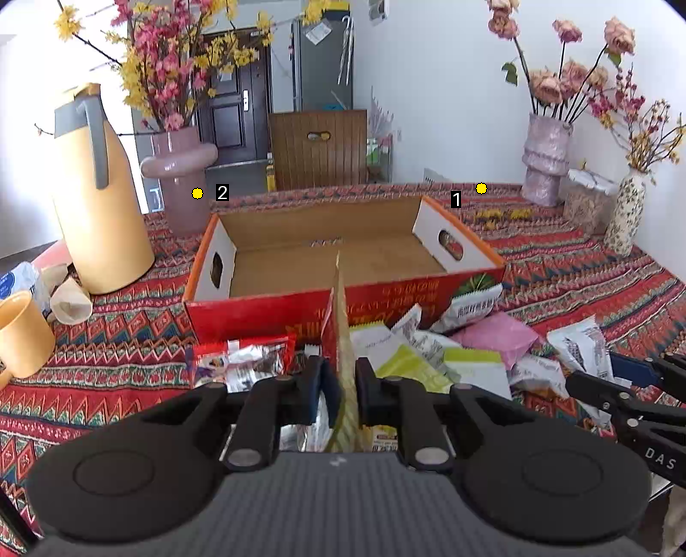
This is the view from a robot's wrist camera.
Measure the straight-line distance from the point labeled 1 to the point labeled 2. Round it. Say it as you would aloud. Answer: Seventy centimetres.
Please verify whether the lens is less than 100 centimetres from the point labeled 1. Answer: Yes.
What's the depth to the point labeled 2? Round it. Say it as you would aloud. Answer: Fifty-two centimetres.
